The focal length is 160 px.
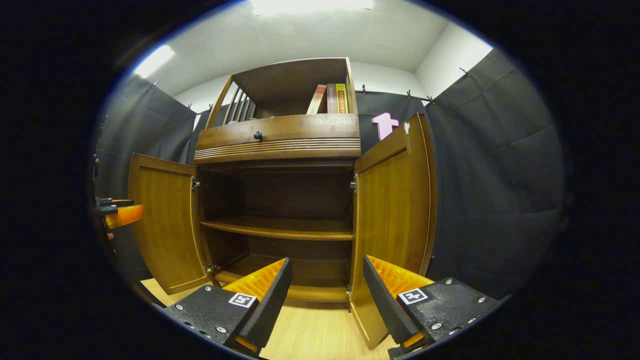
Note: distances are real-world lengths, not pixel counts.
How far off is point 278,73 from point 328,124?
53.4 centimetres

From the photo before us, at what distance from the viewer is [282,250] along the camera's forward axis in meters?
0.780

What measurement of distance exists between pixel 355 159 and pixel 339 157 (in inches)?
1.75

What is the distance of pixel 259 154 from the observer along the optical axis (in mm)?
435

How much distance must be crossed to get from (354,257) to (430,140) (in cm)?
37.6

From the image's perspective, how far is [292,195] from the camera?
773 mm

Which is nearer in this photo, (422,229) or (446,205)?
(422,229)

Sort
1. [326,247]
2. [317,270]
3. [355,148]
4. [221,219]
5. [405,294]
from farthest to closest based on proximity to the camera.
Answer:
[326,247], [317,270], [221,219], [355,148], [405,294]

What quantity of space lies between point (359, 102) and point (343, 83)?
1.196 feet

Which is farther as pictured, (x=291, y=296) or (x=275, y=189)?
(x=275, y=189)

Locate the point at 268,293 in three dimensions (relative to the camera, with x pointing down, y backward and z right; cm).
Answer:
(8.5, -8.0, -3.6)

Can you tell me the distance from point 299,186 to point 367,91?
0.984 meters

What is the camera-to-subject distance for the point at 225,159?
440mm

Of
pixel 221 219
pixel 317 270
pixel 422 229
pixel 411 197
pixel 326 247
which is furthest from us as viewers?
pixel 326 247

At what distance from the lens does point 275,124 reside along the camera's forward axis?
44.8cm

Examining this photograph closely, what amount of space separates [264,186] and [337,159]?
1.632ft

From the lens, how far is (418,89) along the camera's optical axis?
113.1 centimetres

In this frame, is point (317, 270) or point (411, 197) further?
point (317, 270)

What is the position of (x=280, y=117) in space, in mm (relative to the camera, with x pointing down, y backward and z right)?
(-235, -452, -130)

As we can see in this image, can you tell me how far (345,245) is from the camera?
29.48 inches

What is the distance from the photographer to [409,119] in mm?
157

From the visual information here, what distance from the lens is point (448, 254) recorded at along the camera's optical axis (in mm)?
655

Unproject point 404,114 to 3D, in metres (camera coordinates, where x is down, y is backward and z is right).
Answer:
(-0.567, -0.950, 0.603)
